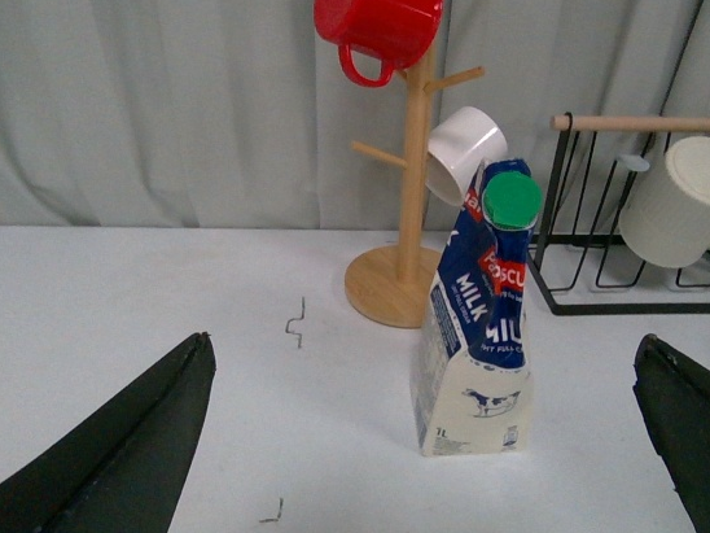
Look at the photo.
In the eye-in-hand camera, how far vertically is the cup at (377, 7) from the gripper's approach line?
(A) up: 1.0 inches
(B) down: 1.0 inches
(A)
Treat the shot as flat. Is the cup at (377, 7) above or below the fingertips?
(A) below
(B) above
(B)
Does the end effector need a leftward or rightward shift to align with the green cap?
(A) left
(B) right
(B)
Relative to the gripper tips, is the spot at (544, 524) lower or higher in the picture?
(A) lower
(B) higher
(A)
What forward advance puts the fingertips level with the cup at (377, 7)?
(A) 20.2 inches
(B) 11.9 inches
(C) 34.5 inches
(B)
